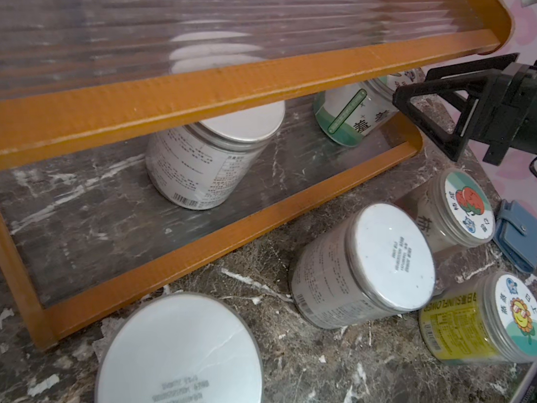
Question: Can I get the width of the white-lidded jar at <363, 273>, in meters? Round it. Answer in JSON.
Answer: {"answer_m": 0.08}

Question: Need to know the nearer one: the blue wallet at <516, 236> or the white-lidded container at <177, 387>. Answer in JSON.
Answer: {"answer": "white-lidded container"}

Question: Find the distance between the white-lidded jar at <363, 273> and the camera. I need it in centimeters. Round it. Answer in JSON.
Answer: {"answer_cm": 24}

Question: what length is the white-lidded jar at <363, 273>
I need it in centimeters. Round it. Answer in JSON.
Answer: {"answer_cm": 12}

